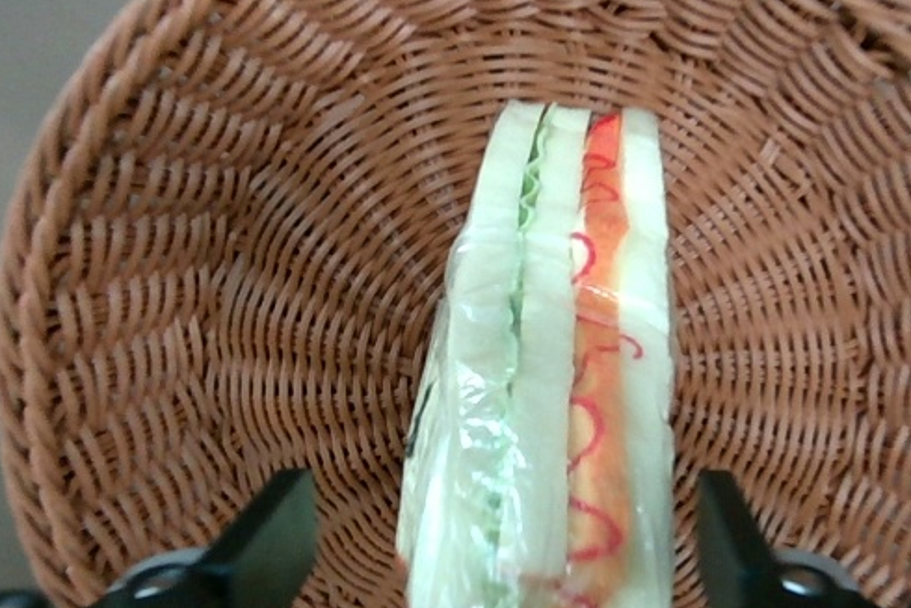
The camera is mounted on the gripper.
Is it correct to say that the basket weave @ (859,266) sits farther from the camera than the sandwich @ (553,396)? Yes.
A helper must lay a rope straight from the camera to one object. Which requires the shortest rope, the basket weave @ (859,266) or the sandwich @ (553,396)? The sandwich.
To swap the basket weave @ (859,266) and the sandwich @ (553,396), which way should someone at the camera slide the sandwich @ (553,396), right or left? Right.
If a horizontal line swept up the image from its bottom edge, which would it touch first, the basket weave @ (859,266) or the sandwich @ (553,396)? The sandwich.
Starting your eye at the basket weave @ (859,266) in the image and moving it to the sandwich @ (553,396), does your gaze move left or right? Left.
